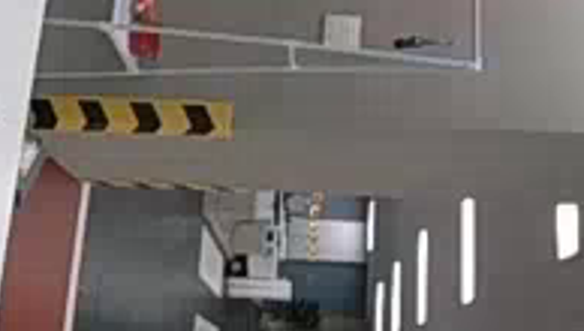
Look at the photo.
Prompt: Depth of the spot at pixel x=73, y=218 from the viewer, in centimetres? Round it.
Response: approx. 302 centimetres

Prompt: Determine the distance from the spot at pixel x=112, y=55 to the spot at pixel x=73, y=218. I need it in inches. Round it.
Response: approx. 42 inches

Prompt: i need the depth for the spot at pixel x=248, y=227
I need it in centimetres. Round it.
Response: approx. 865 centimetres

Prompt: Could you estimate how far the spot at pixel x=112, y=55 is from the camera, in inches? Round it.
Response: approx. 90 inches

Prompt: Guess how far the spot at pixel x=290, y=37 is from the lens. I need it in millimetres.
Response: approx. 2352 millimetres

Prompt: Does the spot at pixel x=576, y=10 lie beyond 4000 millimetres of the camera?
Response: no

